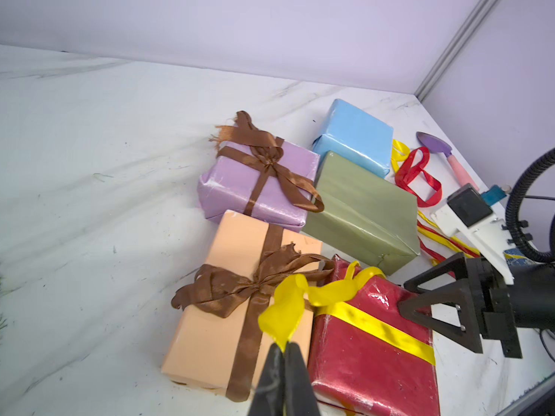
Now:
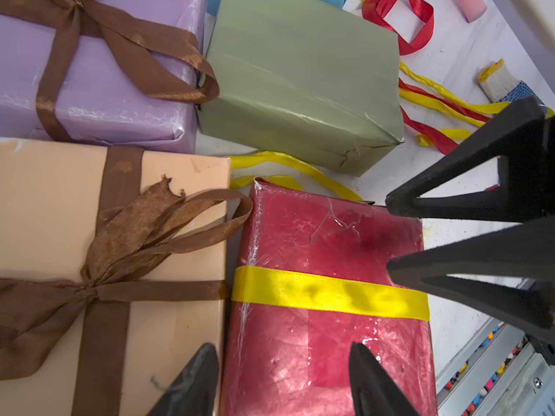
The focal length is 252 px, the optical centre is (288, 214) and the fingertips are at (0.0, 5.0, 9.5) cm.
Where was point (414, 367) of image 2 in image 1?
[423, 390]
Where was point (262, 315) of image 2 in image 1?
[336, 323]
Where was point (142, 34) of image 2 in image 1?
[294, 178]
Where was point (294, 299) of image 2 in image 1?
[353, 321]
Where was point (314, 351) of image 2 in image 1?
[362, 355]
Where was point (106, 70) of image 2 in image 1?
[276, 190]
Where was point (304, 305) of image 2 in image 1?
[358, 326]
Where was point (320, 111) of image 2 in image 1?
[371, 229]
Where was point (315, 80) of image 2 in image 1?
[369, 212]
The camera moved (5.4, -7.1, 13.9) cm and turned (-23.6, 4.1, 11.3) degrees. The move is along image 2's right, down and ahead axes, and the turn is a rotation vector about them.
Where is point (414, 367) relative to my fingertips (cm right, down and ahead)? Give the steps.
Match in image 1: (423, 390)
Lens distortion: small
With the camera's turn undone = (423, 390) rotated by (23.6, -4.1, -11.3) degrees = (400, 240)
Disparity in y = 240 - 367 = -127 px
Pixels from centre = 240 - 214 = 26 px
Depth = (focal length * move down - pixels from centre * move ahead) / disparity = (252 * (-7.1) - 26 * 13.9) / (-127) = (-1789.2 - 361.4) / (-127) = -2150.6 / (-127) = 16.9 cm
Right of the camera: about 8.5 cm
Down from the camera: about 9.6 cm
From the fingertips = (right, down, depth) - fingertips = (8.5, 9.6, 16.9) - (0.0, 5.0, 9.5) = (8.5, 4.6, 7.4) cm
Between the fingers? no
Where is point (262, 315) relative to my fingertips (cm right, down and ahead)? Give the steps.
Match in image 1: (336, 323)
Lens distortion: small
With the camera's turn undone = (336, 323) rotated by (23.6, -4.1, -11.3) degrees = (323, 205)
Disparity in y = 205 - 315 = -110 px
Pixels from centre = 205 - 214 = -9 px
Depth = (focal length * move down - pixels from centre * move ahead) / disparity = (252 * (-7.1) - (-9) * 13.9) / (-110) = (-1789.2 - (-125.1)) / (-110) = -1664.1 / (-110) = 15.1 cm
Right of the camera: about -1.6 cm
Down from the camera: about 5.6 cm
From the fingertips = (right, down, depth) - fingertips = (-1.6, 5.6, 15.1) - (0.0, 5.0, 9.5) = (-1.6, 0.6, 5.6) cm
Between the fingers? no
